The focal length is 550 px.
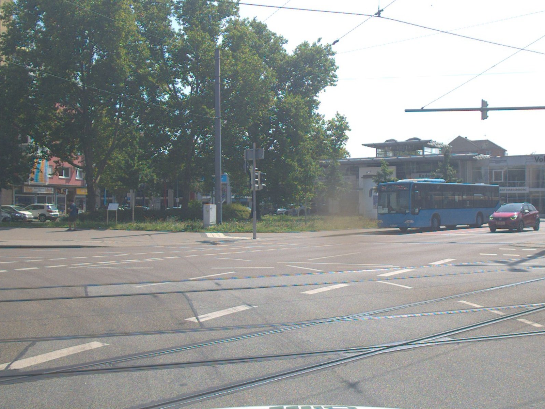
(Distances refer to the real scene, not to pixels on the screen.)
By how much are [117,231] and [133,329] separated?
2342cm

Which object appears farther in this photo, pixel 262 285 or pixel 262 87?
pixel 262 87

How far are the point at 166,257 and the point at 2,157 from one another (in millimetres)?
24364

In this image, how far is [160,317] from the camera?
24.7 ft

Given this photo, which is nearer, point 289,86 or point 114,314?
point 114,314

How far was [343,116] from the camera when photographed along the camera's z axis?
5504 cm

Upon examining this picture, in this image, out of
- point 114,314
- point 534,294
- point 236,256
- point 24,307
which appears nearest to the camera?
point 114,314

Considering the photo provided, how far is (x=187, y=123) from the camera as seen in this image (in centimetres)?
5070

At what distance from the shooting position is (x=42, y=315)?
7716 millimetres

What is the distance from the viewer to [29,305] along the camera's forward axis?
28.5 ft

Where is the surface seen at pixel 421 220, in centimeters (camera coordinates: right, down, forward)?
(876, 86, 3209)

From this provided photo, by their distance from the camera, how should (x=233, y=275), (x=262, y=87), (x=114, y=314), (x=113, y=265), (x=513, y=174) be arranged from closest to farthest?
1. (x=114, y=314)
2. (x=233, y=275)
3. (x=113, y=265)
4. (x=262, y=87)
5. (x=513, y=174)

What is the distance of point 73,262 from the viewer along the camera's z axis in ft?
47.8

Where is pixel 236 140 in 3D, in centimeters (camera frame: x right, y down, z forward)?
(-308, -524, 4739)

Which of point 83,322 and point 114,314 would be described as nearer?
point 83,322

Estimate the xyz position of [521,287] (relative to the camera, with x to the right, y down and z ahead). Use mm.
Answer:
(4561, 1454, 9986)

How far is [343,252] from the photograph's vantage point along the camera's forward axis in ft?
55.5

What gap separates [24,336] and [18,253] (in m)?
12.1

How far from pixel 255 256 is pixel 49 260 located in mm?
5650

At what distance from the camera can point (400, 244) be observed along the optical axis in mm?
20484

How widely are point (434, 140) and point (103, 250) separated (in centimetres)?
6765

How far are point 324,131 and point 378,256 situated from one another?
121 feet

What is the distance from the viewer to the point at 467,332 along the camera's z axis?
6536mm
